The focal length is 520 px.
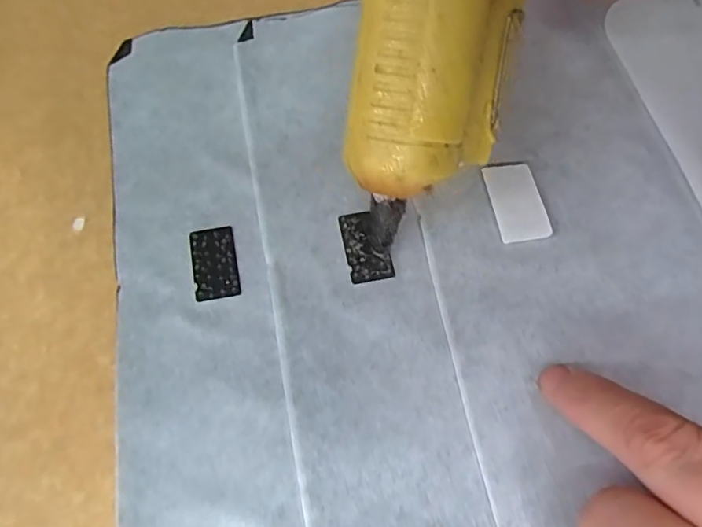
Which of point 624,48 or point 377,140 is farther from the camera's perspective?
point 624,48

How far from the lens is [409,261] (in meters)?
0.192

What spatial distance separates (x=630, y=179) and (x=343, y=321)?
12.4cm

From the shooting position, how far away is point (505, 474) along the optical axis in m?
0.160

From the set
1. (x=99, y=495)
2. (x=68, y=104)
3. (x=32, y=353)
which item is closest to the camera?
(x=99, y=495)

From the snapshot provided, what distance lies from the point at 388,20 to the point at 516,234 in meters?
0.087

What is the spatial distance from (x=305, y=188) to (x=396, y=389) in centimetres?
8.6

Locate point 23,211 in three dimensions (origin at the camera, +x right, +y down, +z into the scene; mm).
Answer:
(-128, -20, 206)

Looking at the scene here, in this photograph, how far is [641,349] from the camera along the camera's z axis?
176 mm

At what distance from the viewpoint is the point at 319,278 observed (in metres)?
0.191

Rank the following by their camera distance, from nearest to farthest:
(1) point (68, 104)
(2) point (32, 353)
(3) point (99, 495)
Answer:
(3) point (99, 495)
(2) point (32, 353)
(1) point (68, 104)

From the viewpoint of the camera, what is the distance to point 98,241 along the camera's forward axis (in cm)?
20.0

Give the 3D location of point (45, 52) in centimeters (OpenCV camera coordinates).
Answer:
(-14.1, -9.7, 24.2)

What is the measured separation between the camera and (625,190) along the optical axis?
20.1 cm

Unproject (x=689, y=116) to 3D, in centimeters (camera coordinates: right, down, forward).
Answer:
(14.0, -6.1, 21.7)

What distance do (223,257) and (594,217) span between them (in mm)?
140

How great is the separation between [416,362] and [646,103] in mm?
151

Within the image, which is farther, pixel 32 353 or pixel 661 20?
pixel 661 20

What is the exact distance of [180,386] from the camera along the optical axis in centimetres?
17.2

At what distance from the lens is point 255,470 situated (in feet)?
0.528

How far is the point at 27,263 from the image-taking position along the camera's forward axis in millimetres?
195

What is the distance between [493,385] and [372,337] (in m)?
0.043

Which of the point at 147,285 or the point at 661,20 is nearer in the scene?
the point at 147,285
